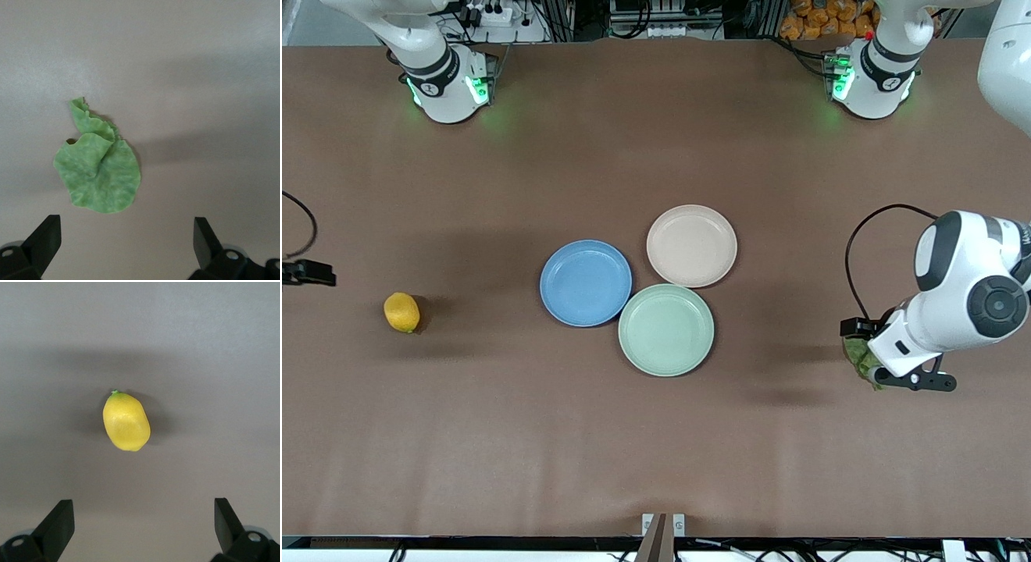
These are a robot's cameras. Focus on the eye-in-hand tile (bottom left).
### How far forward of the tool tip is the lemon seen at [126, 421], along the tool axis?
167 millimetres more.

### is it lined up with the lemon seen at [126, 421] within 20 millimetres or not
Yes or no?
no

